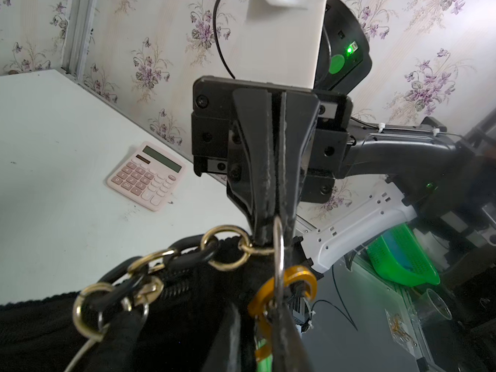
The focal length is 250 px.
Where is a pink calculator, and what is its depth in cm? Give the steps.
Position in the image: (147, 177)
Edge pixels: (125, 161), (174, 188)
Apparent span = √((174 − 125)² + (188 − 161)²) = 56 px
Physical span ≈ 12.0 cm
Depth = focal length × physical span / apparent span = 250 × 12.0 / 56 = 53.6 cm
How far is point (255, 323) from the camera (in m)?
0.089
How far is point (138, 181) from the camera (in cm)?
54.4
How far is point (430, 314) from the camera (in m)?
0.760
